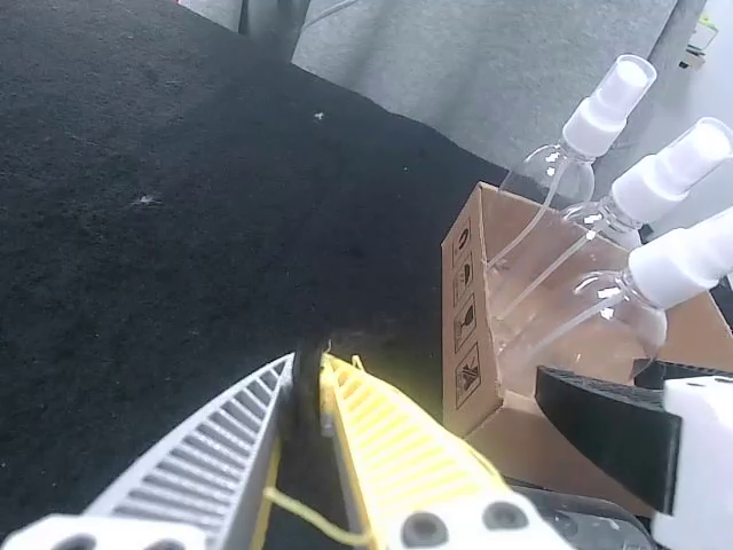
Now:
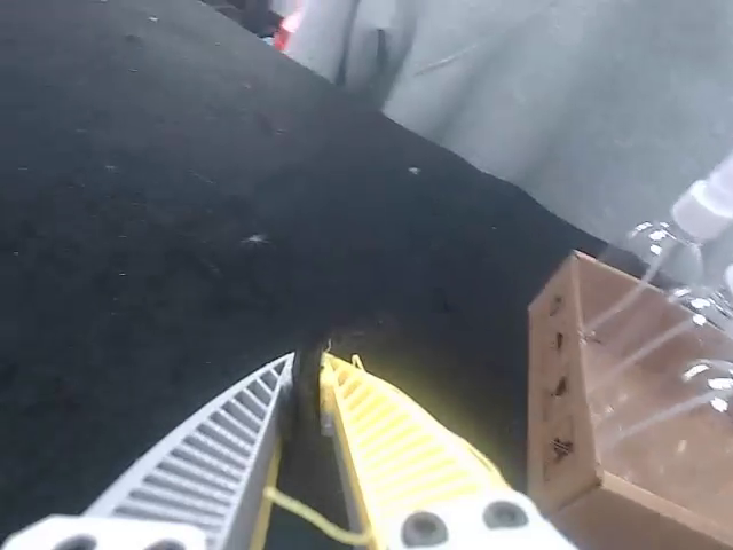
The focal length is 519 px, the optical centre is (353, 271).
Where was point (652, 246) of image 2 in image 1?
[548, 169]
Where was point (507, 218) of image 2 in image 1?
[417, 157]
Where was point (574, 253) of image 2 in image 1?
[479, 185]
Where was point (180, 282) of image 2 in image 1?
[63, 254]
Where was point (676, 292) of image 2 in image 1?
[569, 211]
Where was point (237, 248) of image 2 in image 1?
[127, 212]
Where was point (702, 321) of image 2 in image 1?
[593, 236]
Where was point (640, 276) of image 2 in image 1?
[540, 200]
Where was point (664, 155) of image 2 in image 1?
[571, 83]
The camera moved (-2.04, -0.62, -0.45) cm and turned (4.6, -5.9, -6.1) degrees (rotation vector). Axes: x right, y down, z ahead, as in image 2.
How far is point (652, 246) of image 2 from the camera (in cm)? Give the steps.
Same point in image 1: (548, 169)
Lens distortion: small
With the camera's turn undone = (548, 169) rotated by (-4.6, 5.9, 6.1) degrees = (617, 233)
Shift in x = 617 - 652 = -35 px
Pixels from centre = 617 - 353 = 264 px
Depth = (focal length * move right - pixels from centre * move ahead) / shift = (519 * (-2.04) - 264 * (-0.45)) / (-35) = (-1058.76 - (-118.8)) / (-35) = -939.96 / (-35) = 26.9 cm
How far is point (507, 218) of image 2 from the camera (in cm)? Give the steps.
Same point in image 1: (417, 157)
Lens distortion: small
With the camera's turn undone = (417, 157) rotated by (-4.6, 5.9, 6.1) degrees = (481, 209)
Shift in x = 481 - 507 = -26 px
Pixels from centre = 481 - 353 = 128 px
Depth = (focal length * move right - pixels from centre * move ahead) / shift = (519 * (-2.04) - 128 * (-0.45)) / (-26) = (-1058.76 - (-57.6)) / (-26) = -1001.16 / (-26) = 38.5 cm
